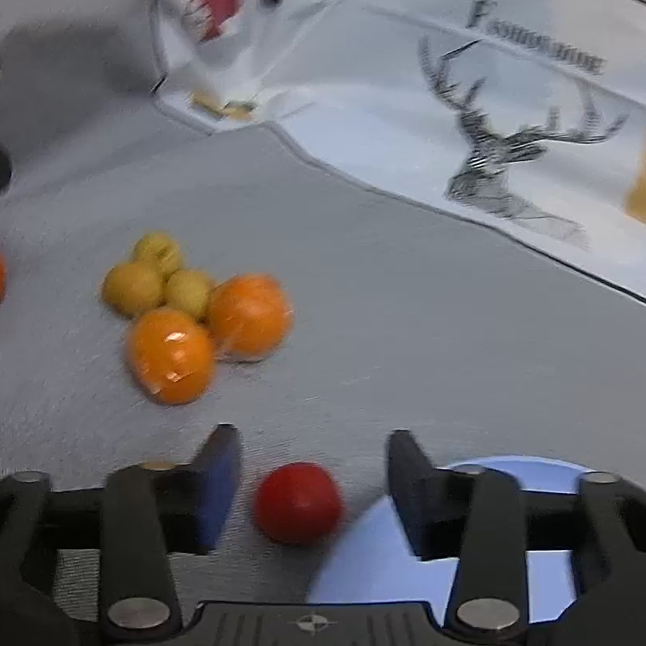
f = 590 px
Between the yellow-green fruit at (159, 248) and the blue plate at (370, 563), how far is it? Answer in a sentence.
=> My estimate is 184 millimeters.
Between the small yellow fruit at (132, 284) and the red round fruit at (296, 502), how far is it? Answer in a sentence.
=> My estimate is 134 millimeters.
Tell me which of the yellow-green fruit at (159, 248) and the blue plate at (370, 563) sits nearer to the lens. Tell me briefly.
=> The blue plate, by the look of it.
nearer the camera? the red round fruit at (296, 502) or the small yellow fruit at (132, 284)
Answer in a sentence.
=> It looks like the red round fruit is nearer.
